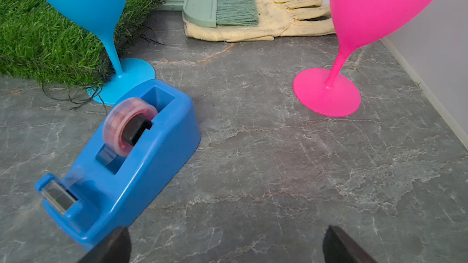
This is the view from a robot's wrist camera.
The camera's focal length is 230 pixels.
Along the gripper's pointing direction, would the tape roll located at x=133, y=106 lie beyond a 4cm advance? yes
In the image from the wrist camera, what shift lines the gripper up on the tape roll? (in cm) 6.6cm left and 1.8cm up should do it.
